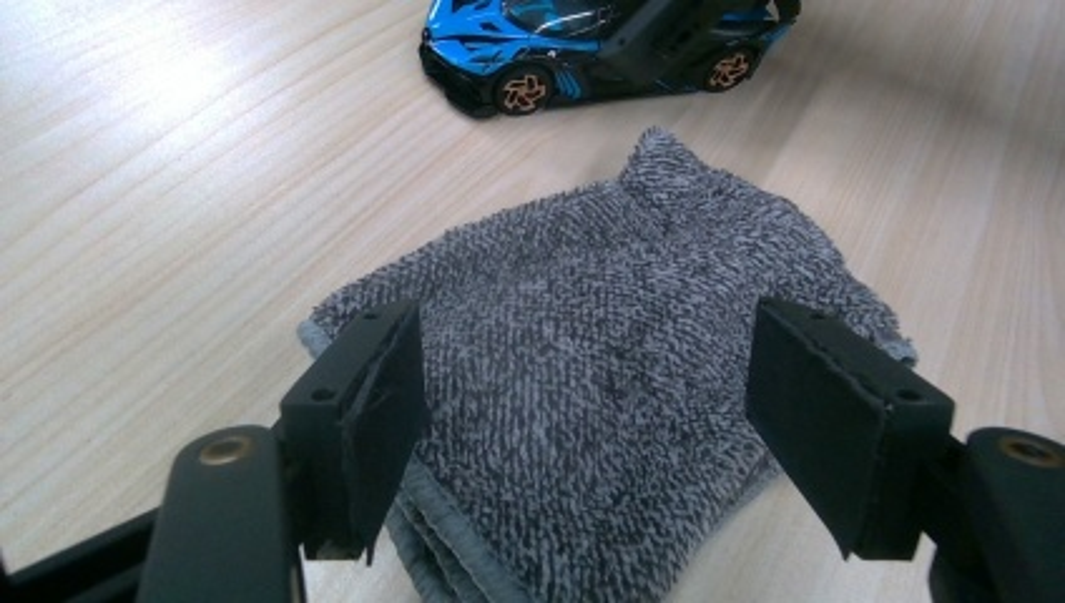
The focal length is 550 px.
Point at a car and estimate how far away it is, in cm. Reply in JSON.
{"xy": [566, 48], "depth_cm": 20.0}
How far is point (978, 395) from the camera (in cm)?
17.7
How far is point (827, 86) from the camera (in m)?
0.247
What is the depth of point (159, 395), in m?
0.146
